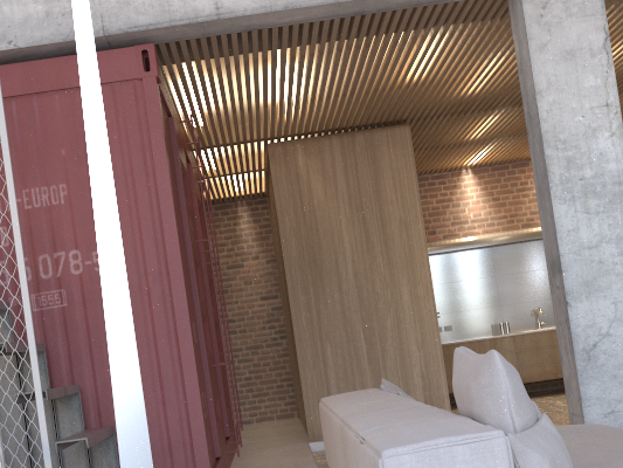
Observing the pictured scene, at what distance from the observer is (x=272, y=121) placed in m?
9.95

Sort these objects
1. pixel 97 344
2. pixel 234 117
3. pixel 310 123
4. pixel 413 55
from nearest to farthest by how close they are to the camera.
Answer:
pixel 97 344
pixel 413 55
pixel 234 117
pixel 310 123

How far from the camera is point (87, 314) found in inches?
262

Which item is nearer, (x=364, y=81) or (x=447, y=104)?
(x=364, y=81)

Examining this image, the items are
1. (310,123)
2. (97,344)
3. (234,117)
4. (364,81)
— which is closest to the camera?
(97,344)

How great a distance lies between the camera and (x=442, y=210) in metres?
14.7

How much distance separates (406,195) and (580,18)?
3.99 metres

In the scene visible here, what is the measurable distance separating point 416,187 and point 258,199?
4338 mm

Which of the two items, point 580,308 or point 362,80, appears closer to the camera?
point 580,308

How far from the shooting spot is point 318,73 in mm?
8496

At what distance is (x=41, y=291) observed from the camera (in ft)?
21.8

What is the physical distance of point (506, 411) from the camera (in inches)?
112

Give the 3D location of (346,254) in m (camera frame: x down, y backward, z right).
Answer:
(0.22, -10.59, 0.36)

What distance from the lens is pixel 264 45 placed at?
7.51m

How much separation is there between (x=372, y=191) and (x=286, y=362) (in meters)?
4.44

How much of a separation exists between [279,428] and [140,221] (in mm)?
6509

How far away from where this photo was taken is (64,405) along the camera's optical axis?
648 cm

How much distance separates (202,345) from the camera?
7.69 m

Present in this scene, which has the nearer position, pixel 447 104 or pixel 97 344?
pixel 97 344

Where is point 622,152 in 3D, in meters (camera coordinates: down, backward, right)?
(-0.51, -6.80, 2.00)

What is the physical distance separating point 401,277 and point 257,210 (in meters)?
4.44

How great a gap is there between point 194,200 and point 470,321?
5.70 metres

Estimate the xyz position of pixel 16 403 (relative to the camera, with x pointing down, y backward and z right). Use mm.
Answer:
(927, -5516, -1622)
